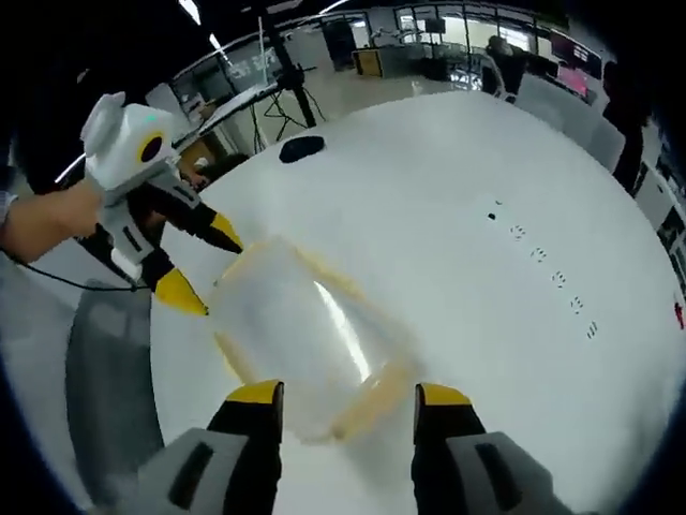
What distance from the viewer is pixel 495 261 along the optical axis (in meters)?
0.224

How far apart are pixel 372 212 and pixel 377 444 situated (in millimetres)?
280

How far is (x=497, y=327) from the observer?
7.46 inches

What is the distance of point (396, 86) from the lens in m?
2.612

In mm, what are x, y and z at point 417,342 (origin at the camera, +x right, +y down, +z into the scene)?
(71, 68, 207)

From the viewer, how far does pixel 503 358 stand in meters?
0.172

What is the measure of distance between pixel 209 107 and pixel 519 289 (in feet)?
7.445

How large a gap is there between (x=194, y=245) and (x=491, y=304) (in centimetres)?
50.6

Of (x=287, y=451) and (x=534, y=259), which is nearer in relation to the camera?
(x=287, y=451)

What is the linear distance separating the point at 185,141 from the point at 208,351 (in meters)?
1.934

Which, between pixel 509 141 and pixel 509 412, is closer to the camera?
pixel 509 412

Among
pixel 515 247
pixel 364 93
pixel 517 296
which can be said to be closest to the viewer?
pixel 517 296

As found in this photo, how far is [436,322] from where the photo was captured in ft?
0.693

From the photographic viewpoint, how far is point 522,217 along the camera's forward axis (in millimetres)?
241

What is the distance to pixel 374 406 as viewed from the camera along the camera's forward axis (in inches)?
7.19

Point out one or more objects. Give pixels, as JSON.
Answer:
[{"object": "container", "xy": [303, 333]}, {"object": "grey chair", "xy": [102, 397]}]

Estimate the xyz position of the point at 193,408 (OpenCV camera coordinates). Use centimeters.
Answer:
(-20.8, 18.5, 21.8)

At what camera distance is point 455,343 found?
196mm
